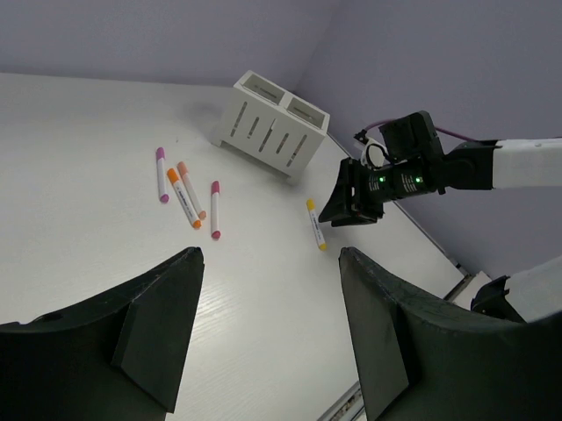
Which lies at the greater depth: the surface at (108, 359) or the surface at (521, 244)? The surface at (521, 244) is farther.
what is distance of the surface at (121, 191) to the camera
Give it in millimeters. Estimated at 496 millimeters.
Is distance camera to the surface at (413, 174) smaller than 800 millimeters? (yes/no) yes
